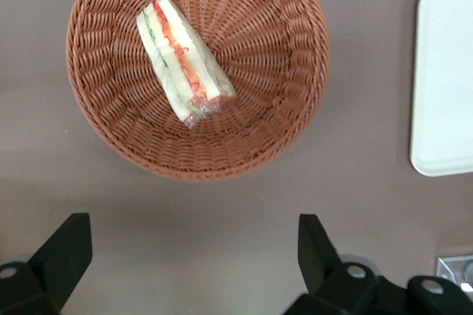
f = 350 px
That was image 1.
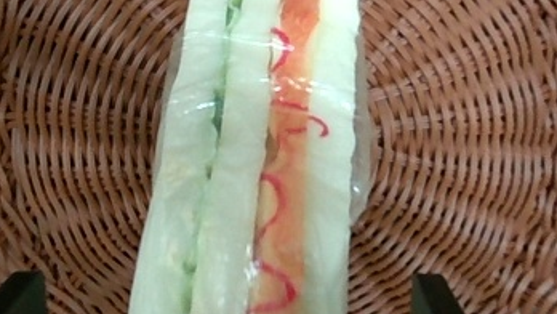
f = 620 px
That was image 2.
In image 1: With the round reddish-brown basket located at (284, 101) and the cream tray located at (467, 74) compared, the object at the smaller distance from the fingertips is the round reddish-brown basket.
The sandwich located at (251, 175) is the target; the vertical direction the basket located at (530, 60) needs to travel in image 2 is down.
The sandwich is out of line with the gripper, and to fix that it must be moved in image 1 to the right.
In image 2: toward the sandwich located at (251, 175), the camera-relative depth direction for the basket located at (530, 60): closer
